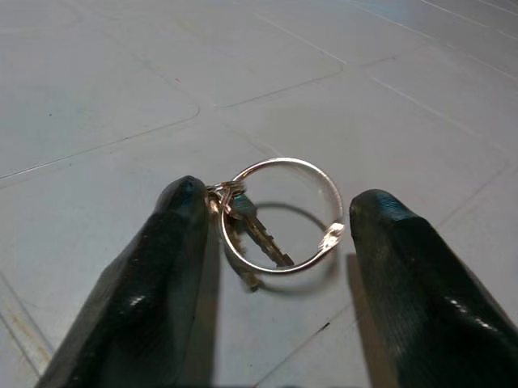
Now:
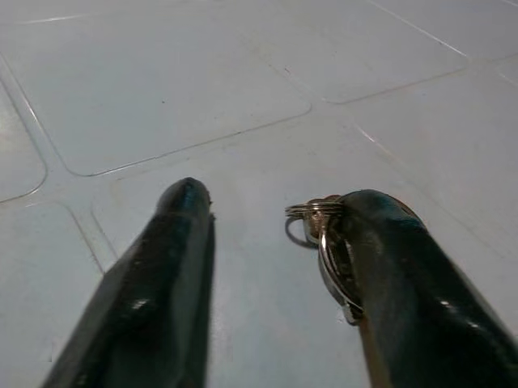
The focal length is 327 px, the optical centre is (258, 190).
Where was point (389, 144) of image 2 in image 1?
[270, 138]
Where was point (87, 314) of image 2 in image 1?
on the gripper
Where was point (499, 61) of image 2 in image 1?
[369, 65]
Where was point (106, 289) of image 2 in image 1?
on the gripper
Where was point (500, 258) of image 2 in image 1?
hidden
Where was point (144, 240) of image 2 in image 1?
on the gripper
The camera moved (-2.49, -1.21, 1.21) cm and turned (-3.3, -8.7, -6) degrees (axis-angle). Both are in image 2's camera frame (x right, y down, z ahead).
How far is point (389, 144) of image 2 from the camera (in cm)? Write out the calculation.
Same point in image 1: (270, 138)
Lens distortion: small
Corrected for the turn = (270, 138) rotated by (3.3, 8.7, 6) degrees = (327, 122)
Disparity in x = 327 − 389 = -62 px
Pixels from centre = 327 − 258 = 69 px
Depth = (focal length × move right − pixels from centre × move ahead) ÷ disparity = (327 × (-2.49) − 69 × 1.21) ÷ (-62) = (-814.23 − 83.49) ÷ (-62) = -897.72 ÷ (-62) = 14.5 cm
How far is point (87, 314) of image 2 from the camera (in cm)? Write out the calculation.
Same point in image 1: it moves with the camera, so can't triangulate
Depth by eye ≈ 6.3 cm
